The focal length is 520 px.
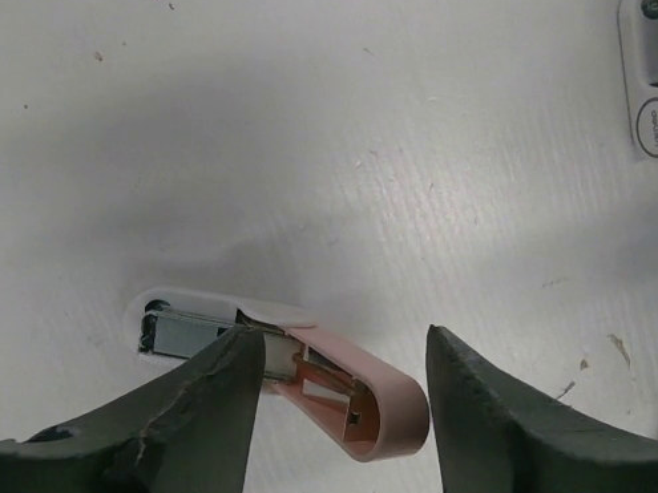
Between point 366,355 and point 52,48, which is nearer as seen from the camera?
point 366,355

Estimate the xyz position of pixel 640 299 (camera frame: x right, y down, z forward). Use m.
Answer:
(0.123, 0.021, 0.201)

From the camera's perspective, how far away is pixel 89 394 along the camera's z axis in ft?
0.62

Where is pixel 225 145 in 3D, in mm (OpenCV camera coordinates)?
(-36, -35, 184)

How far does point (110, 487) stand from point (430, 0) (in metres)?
0.18

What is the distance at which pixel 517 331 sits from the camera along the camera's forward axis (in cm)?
19.8

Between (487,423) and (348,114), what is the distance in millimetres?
129

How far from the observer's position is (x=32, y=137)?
18.0cm

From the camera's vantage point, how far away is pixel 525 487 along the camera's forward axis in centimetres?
6.5

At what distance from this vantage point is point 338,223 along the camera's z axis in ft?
0.62

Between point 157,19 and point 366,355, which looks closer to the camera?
point 366,355

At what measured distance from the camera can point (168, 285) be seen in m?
0.19

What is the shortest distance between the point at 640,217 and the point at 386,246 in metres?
0.10

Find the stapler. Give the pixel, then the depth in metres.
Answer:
[374,408], 0.130 metres

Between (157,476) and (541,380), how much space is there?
0.555 ft

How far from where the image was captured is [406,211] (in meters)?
0.19

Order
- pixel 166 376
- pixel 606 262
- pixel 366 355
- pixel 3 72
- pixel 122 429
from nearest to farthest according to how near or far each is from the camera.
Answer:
pixel 122 429, pixel 166 376, pixel 366 355, pixel 3 72, pixel 606 262

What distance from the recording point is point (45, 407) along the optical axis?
0.617 feet
